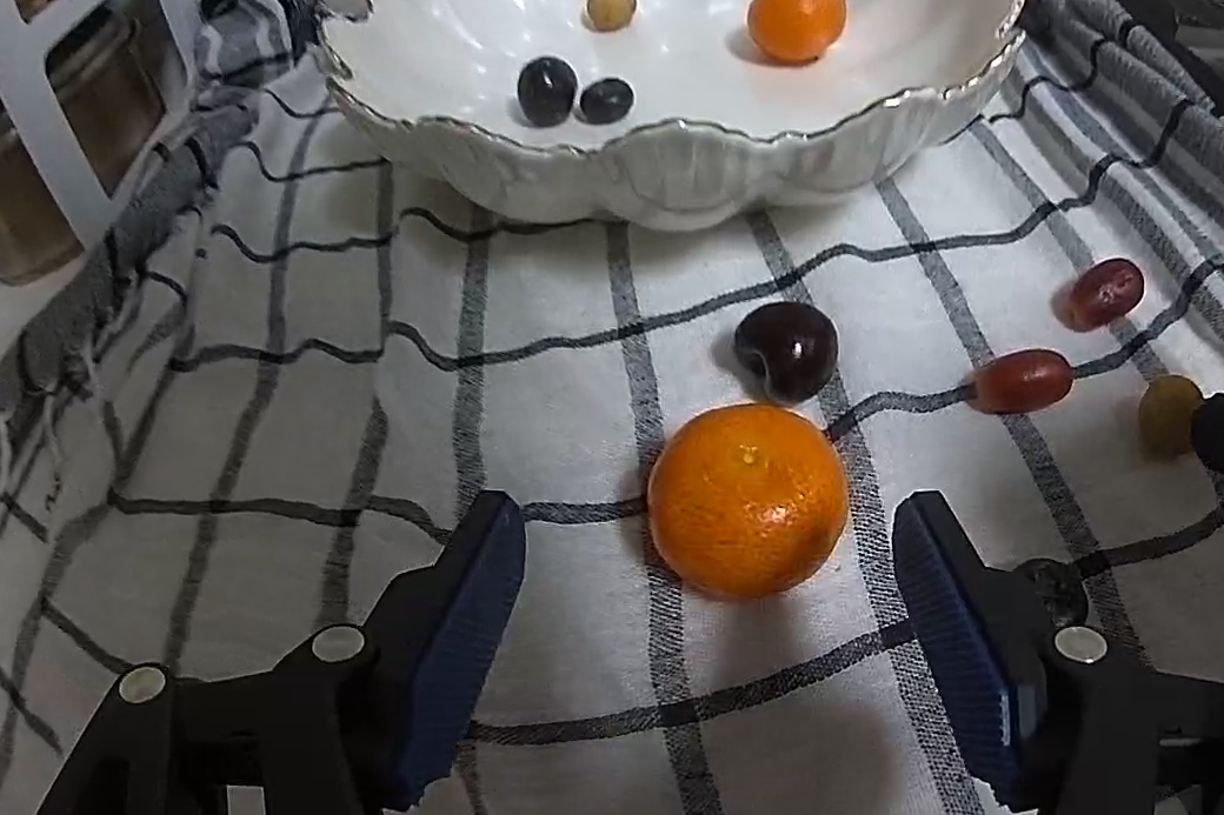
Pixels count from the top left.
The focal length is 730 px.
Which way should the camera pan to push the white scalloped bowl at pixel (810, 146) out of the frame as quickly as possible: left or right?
left

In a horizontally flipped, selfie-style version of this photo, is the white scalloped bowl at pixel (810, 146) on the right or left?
left

